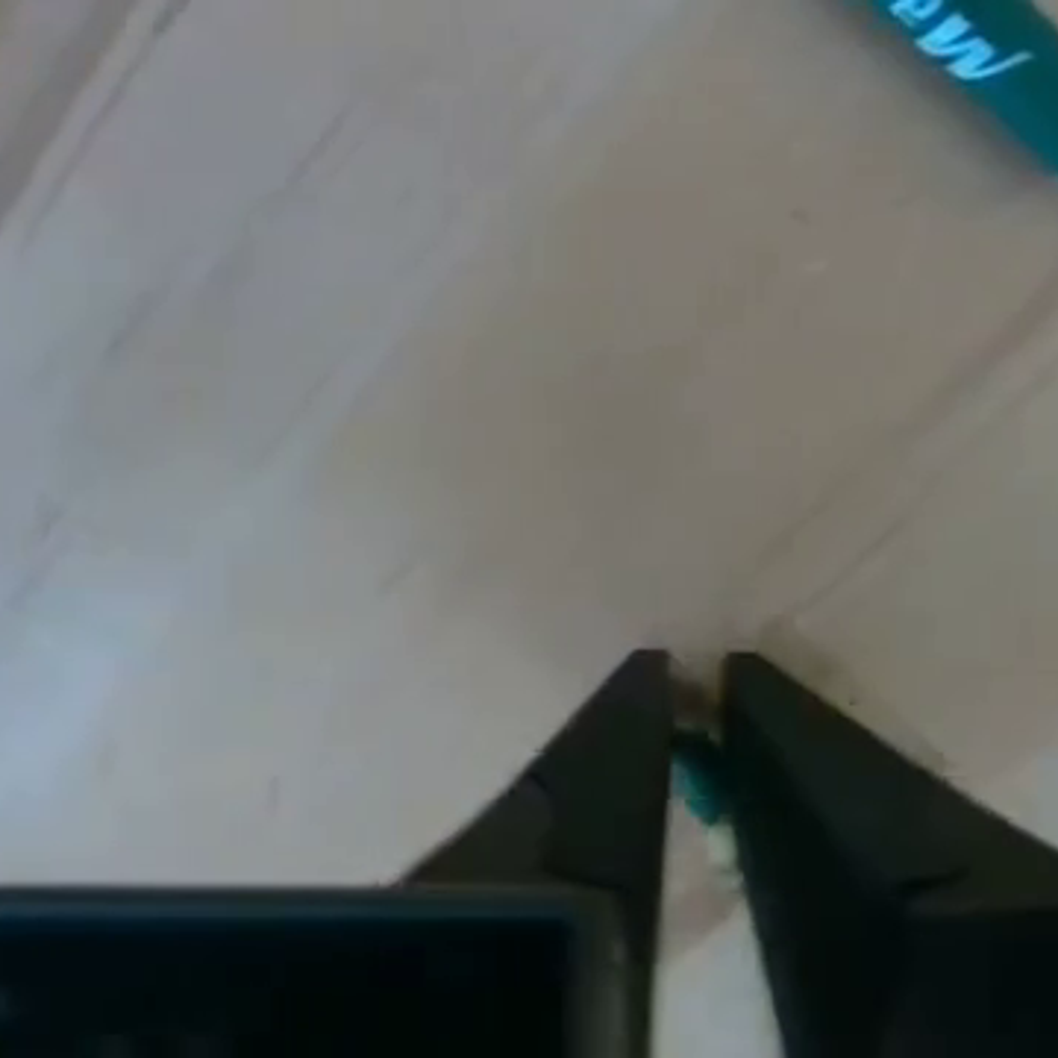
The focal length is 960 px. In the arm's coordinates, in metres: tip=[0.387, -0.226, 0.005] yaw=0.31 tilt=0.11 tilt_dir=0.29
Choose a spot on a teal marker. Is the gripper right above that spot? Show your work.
Teal marker: at (1000, 69)
Spot straight below the gripper: (709, 705)
Gap right in the image ≈ 0.021 m
Gap up in the image ≈ 0.066 m
Image right, in the arm's axes = (cos(yaw), sin(yaw)) = (cos(0.31), sin(0.31)) = (0.952, 0.305)
Image up, in the arm's axes = (-sin(yaw), cos(yaw)) = (-0.305, 0.952)
Move = gap right × image right + gap up × image up = 0.021 × (0.952, 0.305) + 0.066 × (-0.305, 0.952) = (0.000, 0.069) m
Target = tip + move = (0.387, -0.226) + (0.000, 0.069) = (0.387, -0.157) m
Length of the move = √(0.000² + 0.069²) = 0.069 m
Lined up (within 0.02 m)? 0.069 ≥ 0.02, so no
